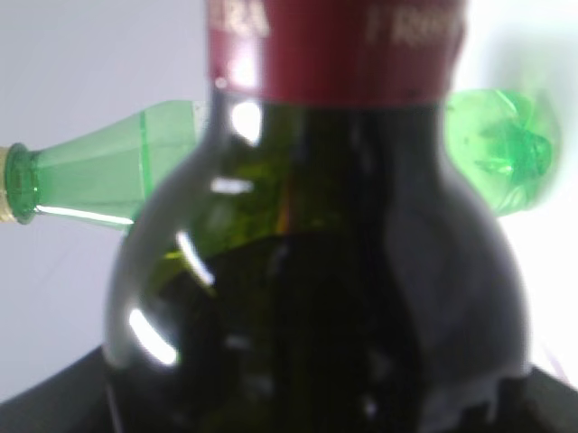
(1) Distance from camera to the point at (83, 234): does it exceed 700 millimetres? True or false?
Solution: False
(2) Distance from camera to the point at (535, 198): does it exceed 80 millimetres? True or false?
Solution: True
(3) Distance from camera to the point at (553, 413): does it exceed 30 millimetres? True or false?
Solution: True
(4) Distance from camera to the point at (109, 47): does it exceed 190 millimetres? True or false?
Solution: True
